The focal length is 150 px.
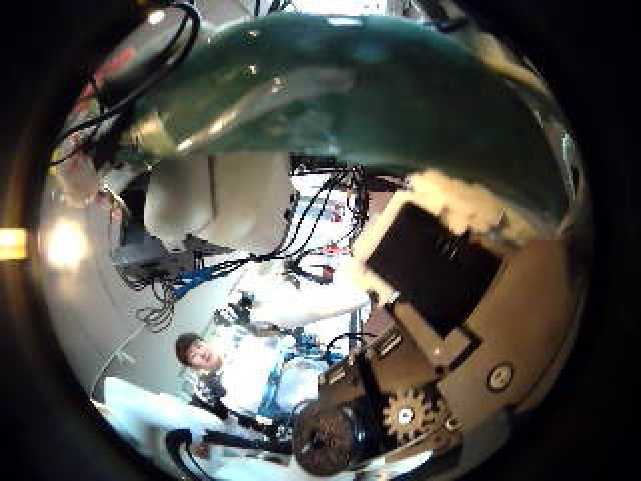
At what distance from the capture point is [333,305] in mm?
360

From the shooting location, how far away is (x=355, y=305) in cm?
35.3
